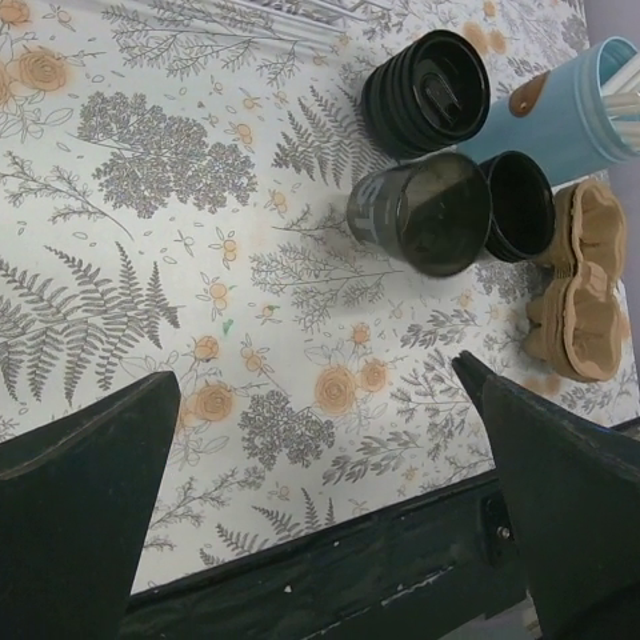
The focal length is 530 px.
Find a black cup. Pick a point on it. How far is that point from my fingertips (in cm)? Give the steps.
Where the fingertips would meet: at (328, 388), depth ≈ 14.9 cm
Black cup: at (426, 100), depth ≈ 44.0 cm
Forward = object depth - fingertip depth = 44.0 - 14.9 = 29.1 cm
Right of the fingertips ≈ 7.9 cm
Down from the fingertips ≈ -20.7 cm
Distance = √(forward² + right² + down²) = √(29.1² + 7.9² + (-20.7)²) = 36.6 cm
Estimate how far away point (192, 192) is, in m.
0.388
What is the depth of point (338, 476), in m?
0.433
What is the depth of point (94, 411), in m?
0.110
